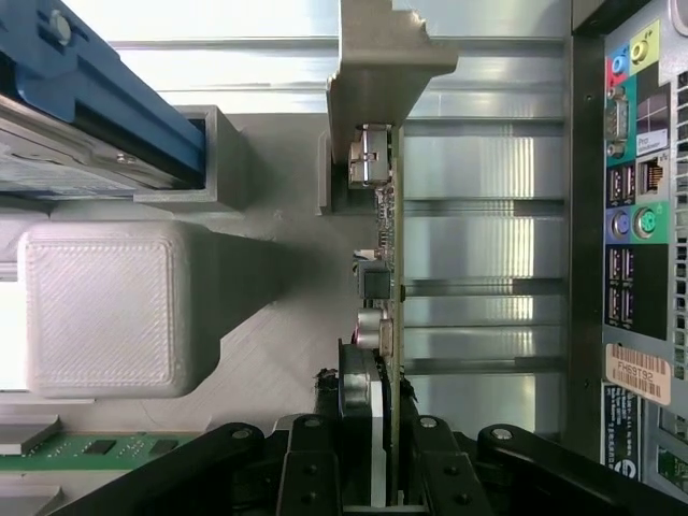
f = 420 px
**what depth is the spot at (369, 360) at
Use cm. Leave out the unit.**
12.9

**How far back from the lens is the point near (380, 269), in cm? Leave out the unit.**
13.2

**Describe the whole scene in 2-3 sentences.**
A black two-sided gripper at the bottom is gripping a circuit board that is seen edge-on, with a metal bracket at its far end. To the left are a blue object in a grey holder, a light grey block with a textured top, and part of a green circuit board. To the right are ribbed metal slats and a computer's port panel with coloured audio jacks, USB ports and a barcode sticker.

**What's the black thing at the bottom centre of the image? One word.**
Gripper

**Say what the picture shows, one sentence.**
A black gripper holds a circuit board with a metal bracket upright, above a workspace with computer parts around it.

